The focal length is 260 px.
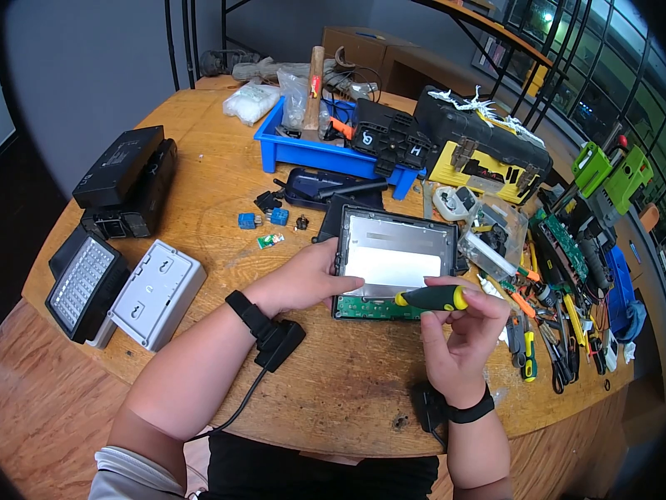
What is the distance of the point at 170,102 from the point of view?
0.565 m

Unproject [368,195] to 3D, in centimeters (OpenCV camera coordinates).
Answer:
(6.3, -9.7, 44.6)

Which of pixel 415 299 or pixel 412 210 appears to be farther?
pixel 412 210

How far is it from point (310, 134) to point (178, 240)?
291 millimetres

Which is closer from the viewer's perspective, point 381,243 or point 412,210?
point 381,243

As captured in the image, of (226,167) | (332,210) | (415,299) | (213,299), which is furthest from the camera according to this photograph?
(226,167)

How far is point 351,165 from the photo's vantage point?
43.8 cm

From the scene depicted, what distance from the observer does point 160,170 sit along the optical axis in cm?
34.9

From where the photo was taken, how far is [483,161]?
456mm

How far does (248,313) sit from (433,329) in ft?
0.605

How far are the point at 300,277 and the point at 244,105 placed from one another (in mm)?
488

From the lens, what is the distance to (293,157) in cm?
44.6

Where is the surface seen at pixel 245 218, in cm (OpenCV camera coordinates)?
(-13.3, -4.7, 37.6)

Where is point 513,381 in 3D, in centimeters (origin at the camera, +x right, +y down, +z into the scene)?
(31.4, 22.8, 31.6)

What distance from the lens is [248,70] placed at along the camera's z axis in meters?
0.746

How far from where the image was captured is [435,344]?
0.207 metres

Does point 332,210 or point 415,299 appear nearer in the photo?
point 415,299

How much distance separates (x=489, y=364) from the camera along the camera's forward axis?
1.084 ft

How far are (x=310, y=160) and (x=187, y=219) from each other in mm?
244

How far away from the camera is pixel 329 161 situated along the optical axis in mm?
442

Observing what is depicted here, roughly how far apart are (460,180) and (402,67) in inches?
59.46

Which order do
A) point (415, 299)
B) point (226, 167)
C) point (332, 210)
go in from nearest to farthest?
1. point (415, 299)
2. point (332, 210)
3. point (226, 167)

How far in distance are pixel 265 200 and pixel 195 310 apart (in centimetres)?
21.8
